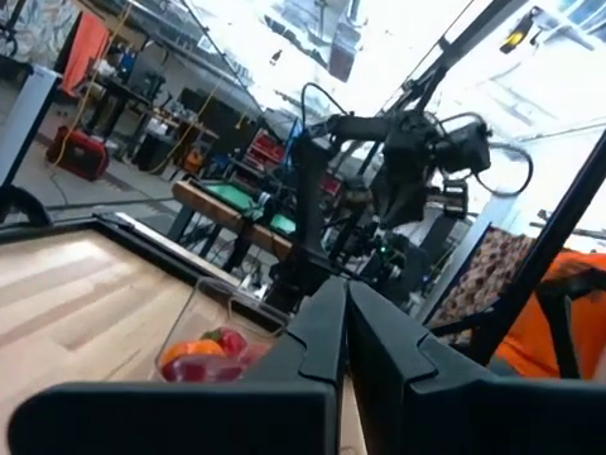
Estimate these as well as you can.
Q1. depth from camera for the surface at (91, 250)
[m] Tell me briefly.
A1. Looks like 0.65 m.

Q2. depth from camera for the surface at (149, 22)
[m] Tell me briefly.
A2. Looks like 4.76 m.

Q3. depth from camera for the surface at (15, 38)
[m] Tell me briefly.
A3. Looks like 3.77 m.

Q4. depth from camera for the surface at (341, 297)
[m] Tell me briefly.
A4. Looks like 0.09 m.

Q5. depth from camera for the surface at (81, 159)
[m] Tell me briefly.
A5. Looks like 4.07 m.

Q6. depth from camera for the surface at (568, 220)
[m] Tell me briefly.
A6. Looks like 0.71 m.

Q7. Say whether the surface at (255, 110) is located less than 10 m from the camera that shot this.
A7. Yes.

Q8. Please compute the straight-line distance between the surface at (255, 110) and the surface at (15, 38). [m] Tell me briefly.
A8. Best guess: 2.36 m.

